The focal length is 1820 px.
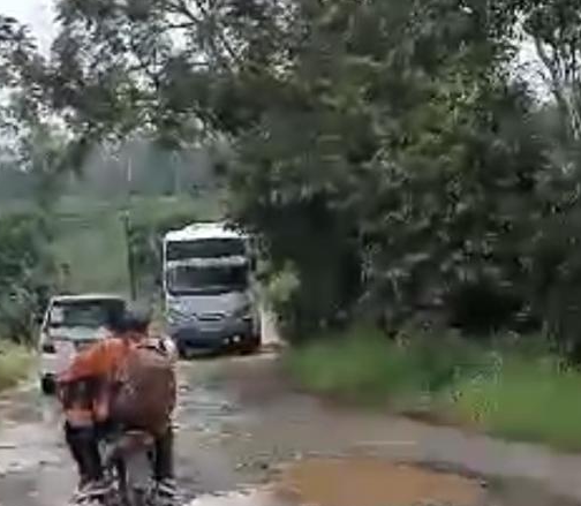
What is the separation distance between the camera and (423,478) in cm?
1631

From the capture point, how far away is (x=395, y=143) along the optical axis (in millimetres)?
25066

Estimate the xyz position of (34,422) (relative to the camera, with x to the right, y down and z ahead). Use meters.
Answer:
(-3.34, 2.21, 23.83)

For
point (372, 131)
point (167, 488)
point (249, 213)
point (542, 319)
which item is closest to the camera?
point (167, 488)

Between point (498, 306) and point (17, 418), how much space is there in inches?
260

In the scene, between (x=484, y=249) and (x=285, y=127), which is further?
(x=285, y=127)

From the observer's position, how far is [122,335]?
13.1 metres

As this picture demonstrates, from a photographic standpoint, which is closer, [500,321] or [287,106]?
[500,321]

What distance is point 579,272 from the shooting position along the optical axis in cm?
2017

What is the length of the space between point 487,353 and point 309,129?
711 centimetres

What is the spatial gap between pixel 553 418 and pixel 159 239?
119 ft

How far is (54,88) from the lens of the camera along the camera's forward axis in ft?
107

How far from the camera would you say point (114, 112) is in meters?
32.1

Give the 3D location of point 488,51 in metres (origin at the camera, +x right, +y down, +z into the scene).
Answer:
(2.22, -2.27, 20.49)

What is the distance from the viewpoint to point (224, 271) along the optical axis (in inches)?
1668

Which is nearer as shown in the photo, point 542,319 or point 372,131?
point 542,319

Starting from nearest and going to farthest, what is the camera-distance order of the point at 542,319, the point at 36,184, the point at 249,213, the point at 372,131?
1. the point at 542,319
2. the point at 372,131
3. the point at 249,213
4. the point at 36,184

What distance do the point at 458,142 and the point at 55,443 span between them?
20.8 ft

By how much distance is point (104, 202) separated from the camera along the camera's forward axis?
48550 mm

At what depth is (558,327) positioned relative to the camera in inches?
828

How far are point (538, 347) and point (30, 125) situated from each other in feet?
48.0

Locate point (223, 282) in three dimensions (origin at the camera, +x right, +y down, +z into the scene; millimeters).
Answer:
(-1559, 694, 42269)

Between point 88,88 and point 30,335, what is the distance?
1037 cm
